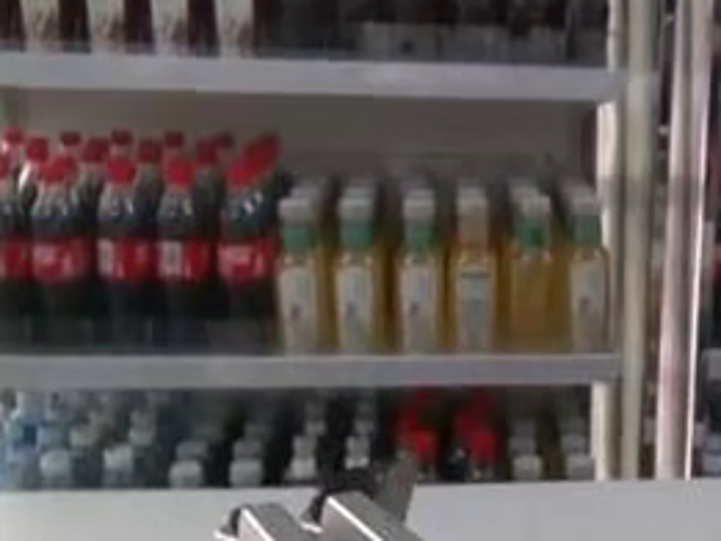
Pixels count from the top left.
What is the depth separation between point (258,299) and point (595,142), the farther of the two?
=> 24.8cm
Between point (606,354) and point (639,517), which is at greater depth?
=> point (606,354)
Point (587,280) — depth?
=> 112.5cm
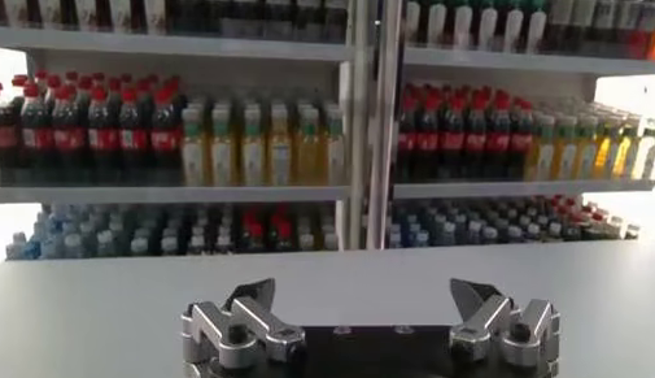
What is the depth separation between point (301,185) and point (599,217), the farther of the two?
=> 17.2cm
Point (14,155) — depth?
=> 101.3cm
